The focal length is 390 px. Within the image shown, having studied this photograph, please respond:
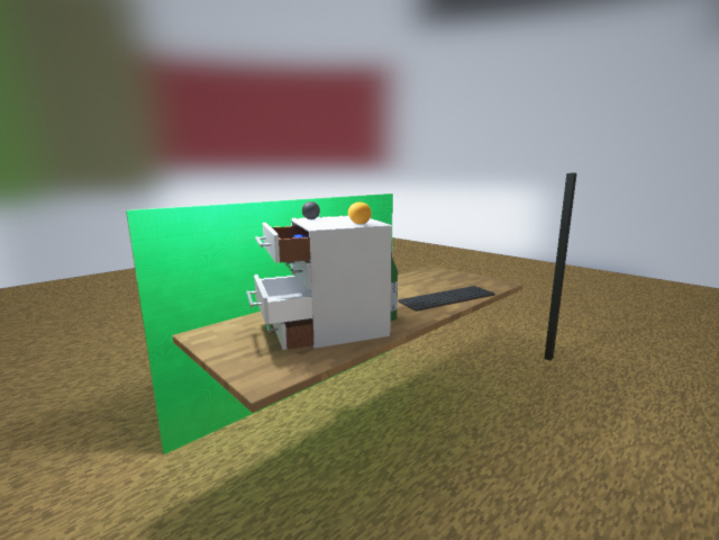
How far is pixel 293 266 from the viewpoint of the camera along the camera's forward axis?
1.40m

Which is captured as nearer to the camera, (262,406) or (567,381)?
(262,406)

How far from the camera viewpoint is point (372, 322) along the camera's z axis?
1.30 metres

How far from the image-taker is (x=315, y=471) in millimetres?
1633

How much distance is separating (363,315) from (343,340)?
0.10 m

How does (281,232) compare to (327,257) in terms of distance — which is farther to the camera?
(281,232)

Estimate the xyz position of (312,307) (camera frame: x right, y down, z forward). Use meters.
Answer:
(-0.145, 0.117, 1.212)

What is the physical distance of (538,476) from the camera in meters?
1.60

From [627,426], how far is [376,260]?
5.330ft

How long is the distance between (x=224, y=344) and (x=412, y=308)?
2.404 ft

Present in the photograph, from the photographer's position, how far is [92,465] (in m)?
1.68

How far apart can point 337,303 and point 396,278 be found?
0.30 meters

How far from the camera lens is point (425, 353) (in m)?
2.68

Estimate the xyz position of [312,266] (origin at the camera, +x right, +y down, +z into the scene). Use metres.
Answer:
(-0.141, -0.012, 1.181)

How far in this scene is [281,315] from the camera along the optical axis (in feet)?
3.92

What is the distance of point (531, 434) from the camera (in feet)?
6.08

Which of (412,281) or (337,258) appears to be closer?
(337,258)
